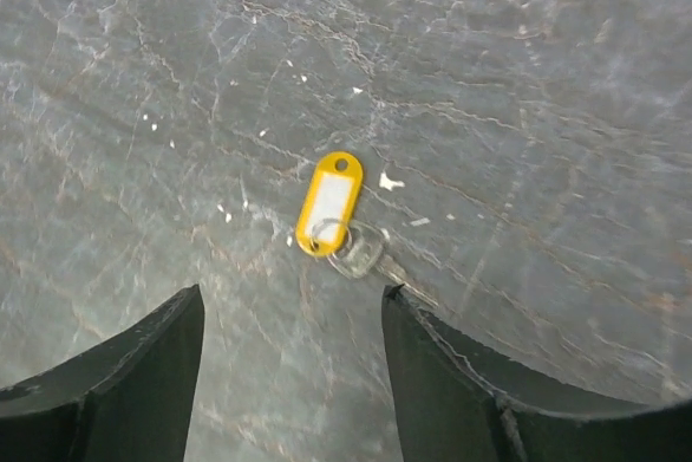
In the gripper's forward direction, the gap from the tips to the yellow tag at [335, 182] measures 84 mm.
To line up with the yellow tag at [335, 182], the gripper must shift right.
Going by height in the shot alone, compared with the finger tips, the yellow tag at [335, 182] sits higher.
